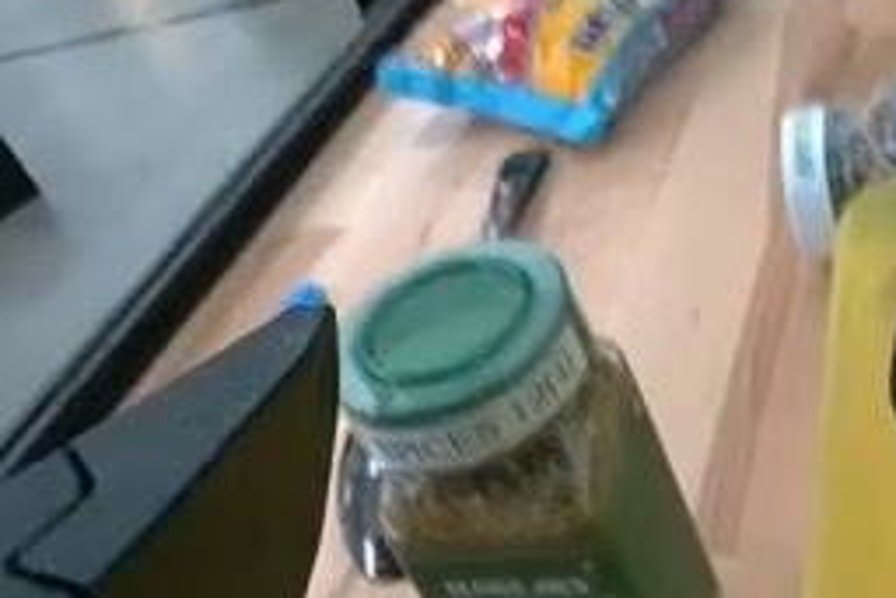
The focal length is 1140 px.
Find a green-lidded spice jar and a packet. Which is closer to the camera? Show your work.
Green-lidded spice jar: pixel (540, 526), depth: about 19.6 cm
Packet: pixel (561, 29), depth: about 45.5 cm
Depths: 19.6 < 45.5
Answer: green-lidded spice jar
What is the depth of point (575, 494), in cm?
19.5
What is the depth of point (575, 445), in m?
0.197
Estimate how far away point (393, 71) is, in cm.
51.9
